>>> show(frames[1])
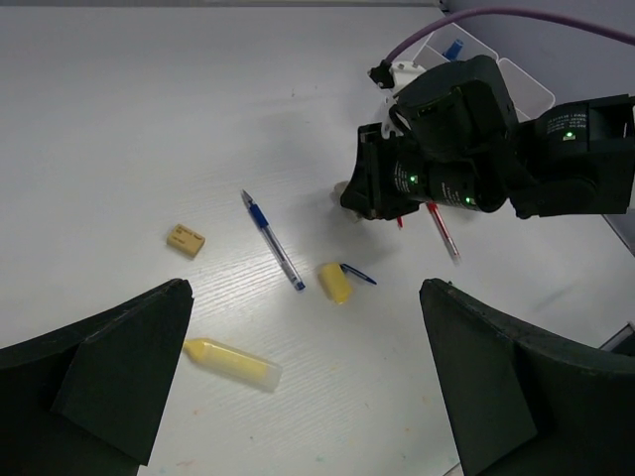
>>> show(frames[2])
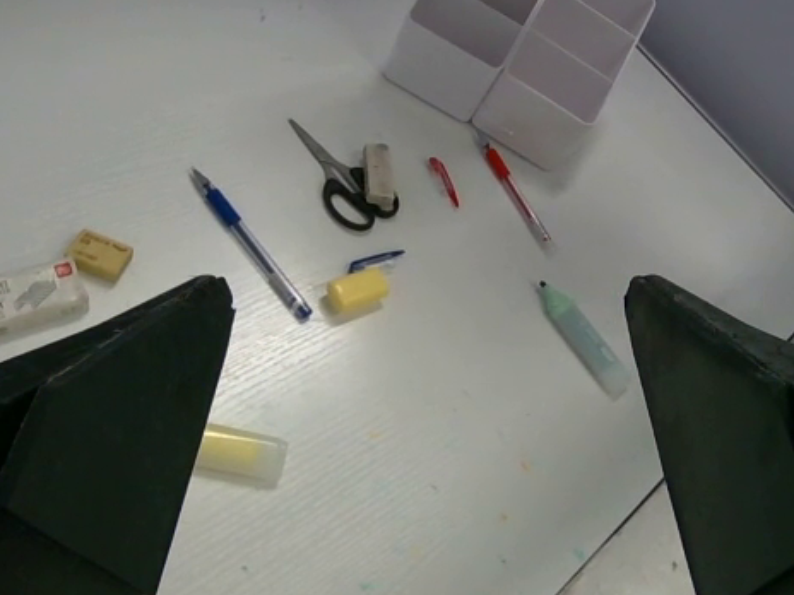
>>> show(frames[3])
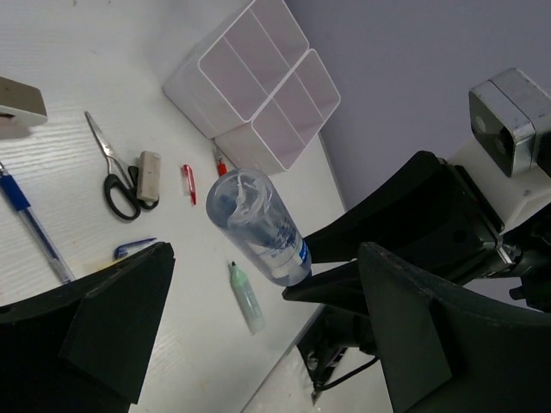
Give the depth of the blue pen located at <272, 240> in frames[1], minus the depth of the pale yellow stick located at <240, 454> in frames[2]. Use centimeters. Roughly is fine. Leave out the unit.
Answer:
7
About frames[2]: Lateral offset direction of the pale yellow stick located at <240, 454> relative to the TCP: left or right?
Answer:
left
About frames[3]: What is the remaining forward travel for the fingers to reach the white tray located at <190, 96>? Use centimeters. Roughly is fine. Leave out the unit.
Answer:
29
